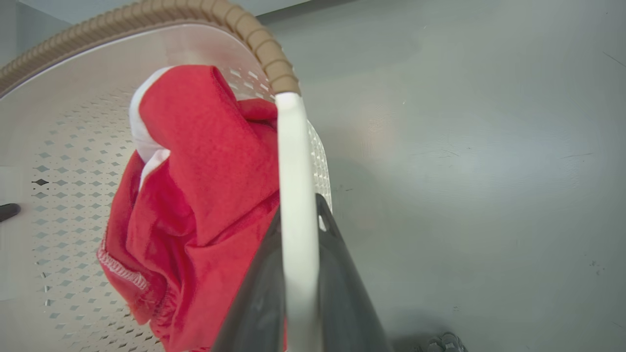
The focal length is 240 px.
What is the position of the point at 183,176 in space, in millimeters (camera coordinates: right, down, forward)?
(-74, -10, 140)

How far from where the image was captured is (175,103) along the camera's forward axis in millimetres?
135

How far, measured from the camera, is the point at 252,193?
14.2 cm

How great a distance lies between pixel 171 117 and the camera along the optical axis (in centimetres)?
13.5

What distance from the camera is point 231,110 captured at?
13.9cm

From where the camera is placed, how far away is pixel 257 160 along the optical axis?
140mm

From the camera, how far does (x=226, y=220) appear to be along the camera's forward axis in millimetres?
143

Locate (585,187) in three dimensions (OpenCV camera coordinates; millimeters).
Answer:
(301, -7, 253)

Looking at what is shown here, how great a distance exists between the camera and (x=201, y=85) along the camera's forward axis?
13.5 centimetres

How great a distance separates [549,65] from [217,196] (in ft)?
1.35

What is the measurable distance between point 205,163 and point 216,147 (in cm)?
1.1

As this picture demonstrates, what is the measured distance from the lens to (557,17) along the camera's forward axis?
30.0 centimetres

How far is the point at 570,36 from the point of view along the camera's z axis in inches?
11.61

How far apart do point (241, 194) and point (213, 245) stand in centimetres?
3.6

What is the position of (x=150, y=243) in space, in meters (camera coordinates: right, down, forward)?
(-0.107, 0.033, 0.159)

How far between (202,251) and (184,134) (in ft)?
0.23

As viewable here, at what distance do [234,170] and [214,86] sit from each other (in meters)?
0.05
